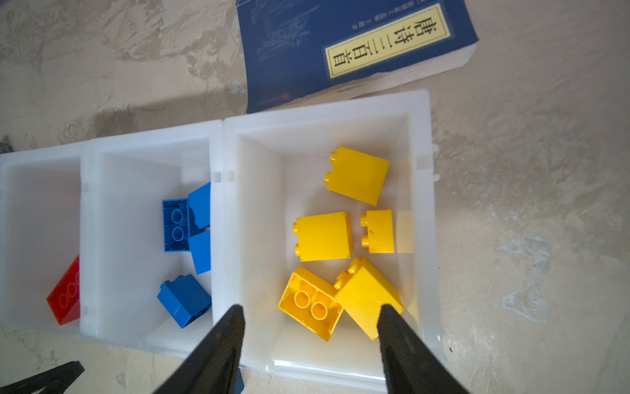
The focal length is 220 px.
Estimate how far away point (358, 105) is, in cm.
12.1
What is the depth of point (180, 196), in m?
0.242
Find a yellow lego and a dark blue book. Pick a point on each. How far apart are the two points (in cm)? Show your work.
Yellow lego: at (355, 179), depth: about 16.7 cm
Dark blue book: at (340, 50), depth: about 19.0 cm
Difference across the image: about 10.5 cm
Depth difference = 19.0 - 16.7 = 2.3 cm
Straight-line distance = sqrt(difference across the image^2 + depth difference^2) = sqrt(10.5^2 + 2.3^2) = 10.7 cm
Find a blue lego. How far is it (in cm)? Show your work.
Location: (184, 298)
Opposite edges: (171, 281), (199, 316)
Apparent size = sqrt((199 - 171)^2 + (316 - 281)^2) = 45 px
Real size: about 4.2 cm
Distance = focal length * real size / apparent size = 220 * 4.2 / 45 = 20.5 cm
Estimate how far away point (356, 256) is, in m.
0.192
